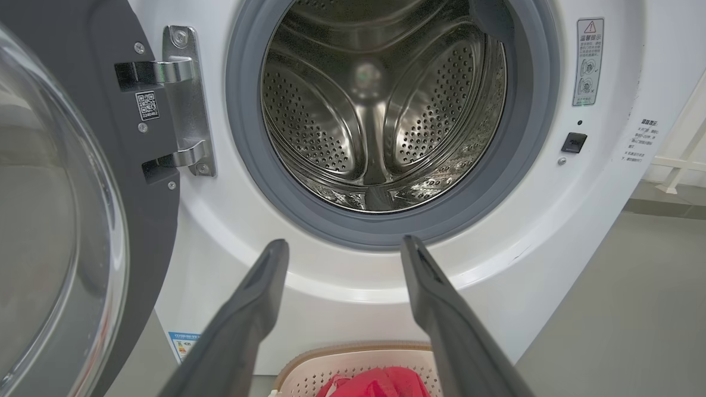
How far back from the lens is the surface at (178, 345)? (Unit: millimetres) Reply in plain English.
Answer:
The distance between the lens and the surface at (178, 345) is 413 mm.
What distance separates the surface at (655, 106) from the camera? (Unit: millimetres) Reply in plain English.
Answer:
Seen from the camera, the surface at (655, 106) lies at a depth of 261 mm.
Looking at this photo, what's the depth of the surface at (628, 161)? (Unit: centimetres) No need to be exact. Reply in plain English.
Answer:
Seen from the camera, the surface at (628, 161) lies at a depth of 29 cm.
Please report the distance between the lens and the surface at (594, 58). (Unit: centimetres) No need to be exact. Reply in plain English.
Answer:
The surface at (594, 58) is at a depth of 25 cm.
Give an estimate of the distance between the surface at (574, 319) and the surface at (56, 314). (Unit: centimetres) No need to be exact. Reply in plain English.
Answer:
The Euclidean distance from the surface at (574, 319) to the surface at (56, 314) measures 83 cm.
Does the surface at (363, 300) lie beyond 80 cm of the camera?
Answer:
no
